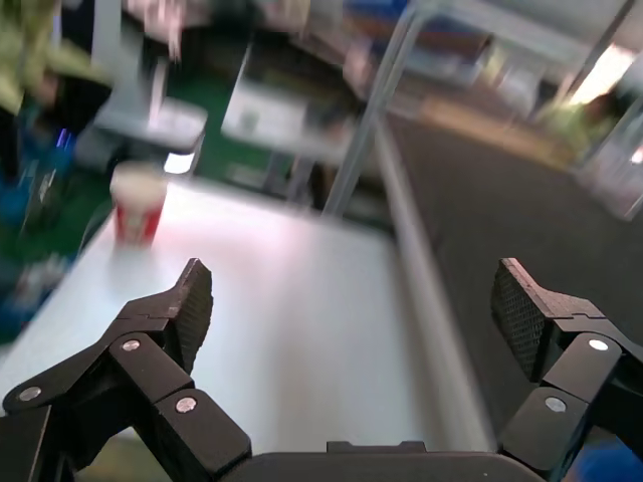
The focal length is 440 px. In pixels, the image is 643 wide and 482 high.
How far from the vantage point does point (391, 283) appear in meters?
0.73

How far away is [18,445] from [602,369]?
110 mm

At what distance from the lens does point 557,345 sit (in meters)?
0.11

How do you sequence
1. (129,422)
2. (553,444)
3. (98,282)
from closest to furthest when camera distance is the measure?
(553,444), (129,422), (98,282)

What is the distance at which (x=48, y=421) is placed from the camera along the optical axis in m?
0.08

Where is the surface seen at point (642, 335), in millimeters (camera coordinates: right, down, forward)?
(360, 107, 486)

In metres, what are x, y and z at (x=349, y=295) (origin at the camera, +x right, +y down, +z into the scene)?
(0.043, 0.086, 0.689)

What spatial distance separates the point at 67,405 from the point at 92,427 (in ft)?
0.03

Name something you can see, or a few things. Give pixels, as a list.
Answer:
- red cup [139,201]

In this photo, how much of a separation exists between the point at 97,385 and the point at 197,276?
48mm

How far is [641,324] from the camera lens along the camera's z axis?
0.50 metres

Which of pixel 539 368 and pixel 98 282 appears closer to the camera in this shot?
pixel 539 368

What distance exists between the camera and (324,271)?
71.4cm

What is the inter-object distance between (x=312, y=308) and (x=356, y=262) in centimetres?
13.8

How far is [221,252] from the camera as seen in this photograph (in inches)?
26.95

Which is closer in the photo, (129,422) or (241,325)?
(129,422)

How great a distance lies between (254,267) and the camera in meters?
0.68

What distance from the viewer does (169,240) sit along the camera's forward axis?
674 mm
